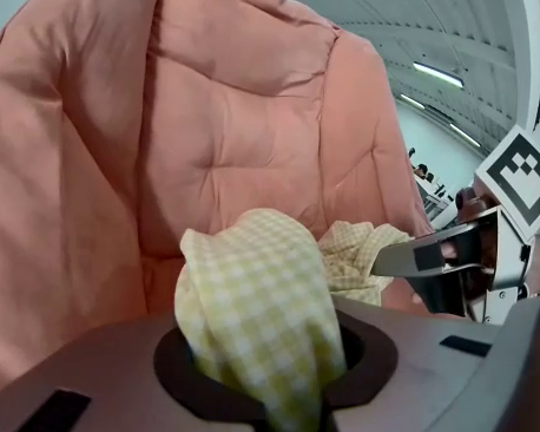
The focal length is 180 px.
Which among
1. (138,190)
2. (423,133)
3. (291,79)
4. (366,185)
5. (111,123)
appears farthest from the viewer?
(423,133)

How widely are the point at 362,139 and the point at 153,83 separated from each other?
39.1cm

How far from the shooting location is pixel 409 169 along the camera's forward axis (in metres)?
0.325

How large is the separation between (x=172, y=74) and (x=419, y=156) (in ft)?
19.842

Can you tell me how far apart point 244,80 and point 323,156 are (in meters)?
0.225

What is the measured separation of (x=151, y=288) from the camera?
208 millimetres

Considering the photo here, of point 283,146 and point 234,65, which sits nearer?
point 234,65

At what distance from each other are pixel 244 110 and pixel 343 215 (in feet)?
0.944

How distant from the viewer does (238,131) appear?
0.925 ft

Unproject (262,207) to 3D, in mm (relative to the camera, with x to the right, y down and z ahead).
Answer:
(-15, -17, 338)

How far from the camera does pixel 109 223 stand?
0.137 m

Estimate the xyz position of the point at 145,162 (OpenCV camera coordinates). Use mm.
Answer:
(-165, -69, 202)

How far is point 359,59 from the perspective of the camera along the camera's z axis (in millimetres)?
301

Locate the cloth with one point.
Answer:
(261, 311)

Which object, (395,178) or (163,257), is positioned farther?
(395,178)

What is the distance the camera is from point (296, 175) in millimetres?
351

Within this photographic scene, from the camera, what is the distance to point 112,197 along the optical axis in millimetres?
153

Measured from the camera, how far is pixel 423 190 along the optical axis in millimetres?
1832
